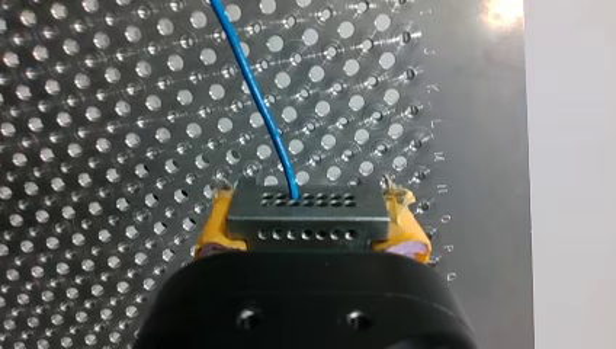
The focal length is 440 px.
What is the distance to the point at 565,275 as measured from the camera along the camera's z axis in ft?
1.008

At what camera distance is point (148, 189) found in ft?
0.931

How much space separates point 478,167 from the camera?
26.3 cm

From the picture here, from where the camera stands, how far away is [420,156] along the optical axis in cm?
26.2

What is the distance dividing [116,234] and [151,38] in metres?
0.131

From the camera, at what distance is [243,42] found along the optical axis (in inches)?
9.87

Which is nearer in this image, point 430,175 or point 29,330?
point 430,175

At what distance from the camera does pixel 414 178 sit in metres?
0.267

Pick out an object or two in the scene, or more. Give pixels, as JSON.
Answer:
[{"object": "blue cable", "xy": [259, 99]}]

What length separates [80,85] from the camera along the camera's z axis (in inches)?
10.50

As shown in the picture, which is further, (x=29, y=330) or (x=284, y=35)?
(x=29, y=330)

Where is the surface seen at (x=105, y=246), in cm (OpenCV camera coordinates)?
(-13.9, 4.1, 29.9)

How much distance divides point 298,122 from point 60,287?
210 millimetres

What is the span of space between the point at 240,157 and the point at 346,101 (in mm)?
74

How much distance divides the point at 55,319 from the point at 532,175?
0.352 m

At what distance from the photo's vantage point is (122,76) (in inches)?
10.32

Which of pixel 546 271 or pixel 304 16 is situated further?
pixel 546 271

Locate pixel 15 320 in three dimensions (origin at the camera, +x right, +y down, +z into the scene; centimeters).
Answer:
(-22.0, 10.0, 32.6)
